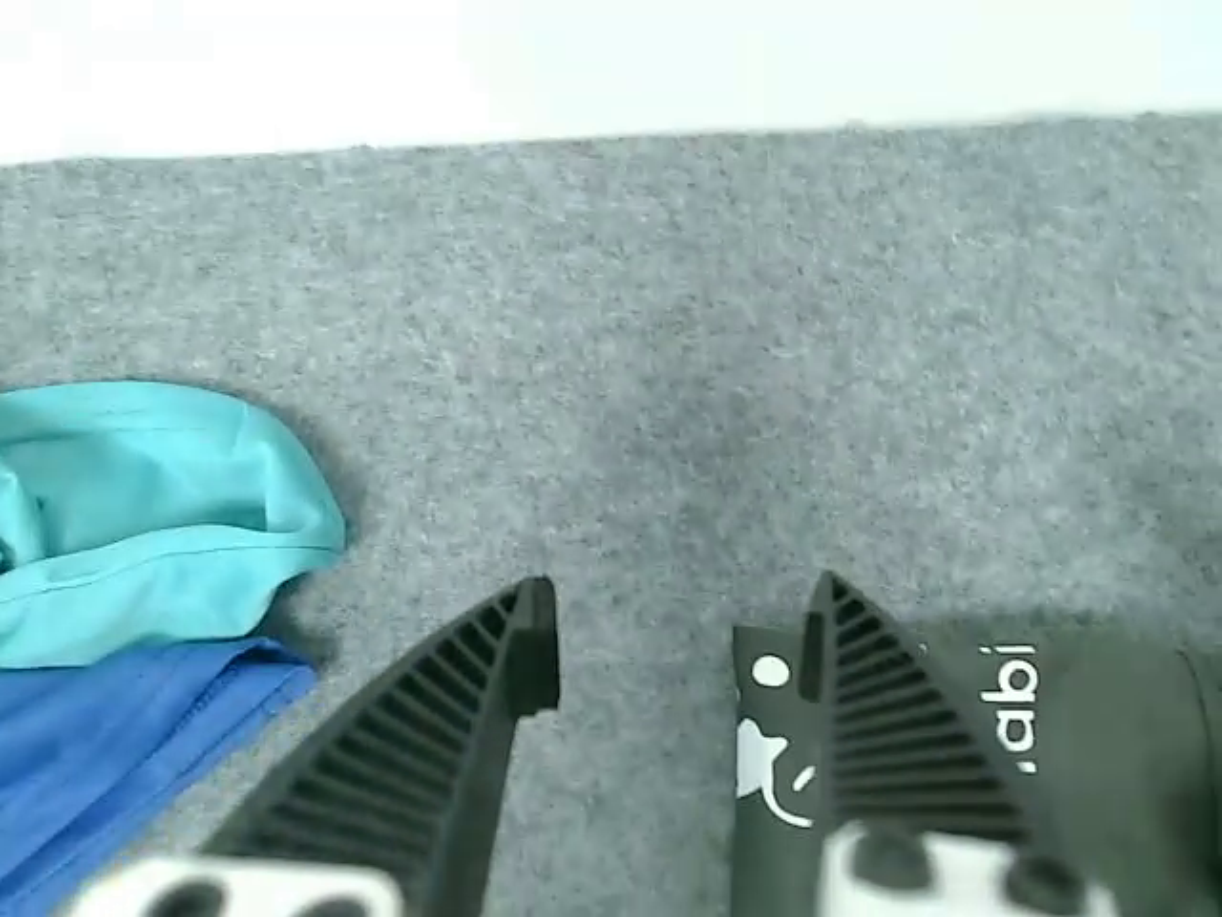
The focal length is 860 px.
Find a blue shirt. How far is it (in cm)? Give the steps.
Pixel: (117, 744)
Opposite edges: (49, 669), (165, 804)
Size in pixels = √((165 − 49)² + (804 − 669)²) = 178 px
True size ≈ 5.4 cm
Distance = focal length × true size / size in pixels = 860 × 5.4 / 178 = 26.1 cm
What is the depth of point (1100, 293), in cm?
36.4
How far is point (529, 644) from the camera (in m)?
0.119
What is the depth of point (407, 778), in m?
0.092
